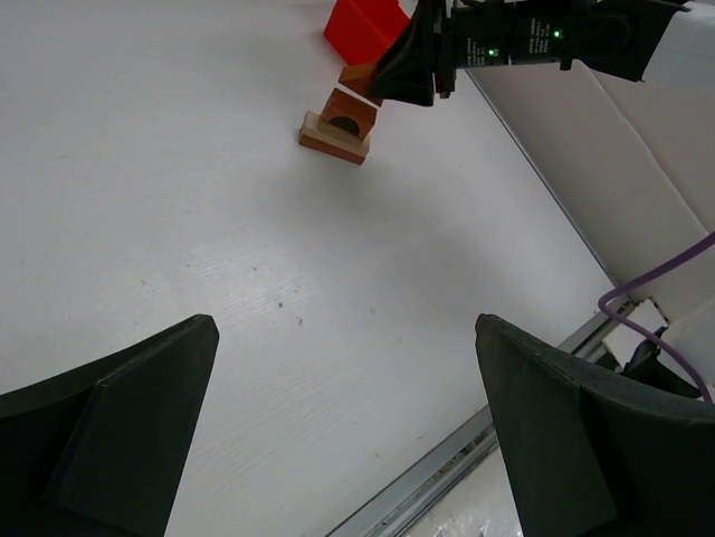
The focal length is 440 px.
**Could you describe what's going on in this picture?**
A pale tabletop is seen from a wrist-mounted camera, with two dark gripper fingers reaching in from the bottom corners. Near the top, another black gripper with small green lights is at a little stack of wooden blocks, next to a bright red object. A purple cable and a metal rail along the table's edge can be seen on the right.

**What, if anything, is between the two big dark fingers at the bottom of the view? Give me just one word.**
Nothing

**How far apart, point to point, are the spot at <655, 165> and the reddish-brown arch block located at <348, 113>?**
53.0 centimetres

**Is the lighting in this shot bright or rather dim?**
It's rather dim, with soft, muted light across the table.

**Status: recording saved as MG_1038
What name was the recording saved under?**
MG_1038

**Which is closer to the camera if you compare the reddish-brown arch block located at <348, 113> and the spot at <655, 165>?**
The reddish-brown arch block located at <348, 113>

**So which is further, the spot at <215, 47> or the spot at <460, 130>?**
The spot at <460, 130>

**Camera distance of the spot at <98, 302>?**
37.2 centimetres

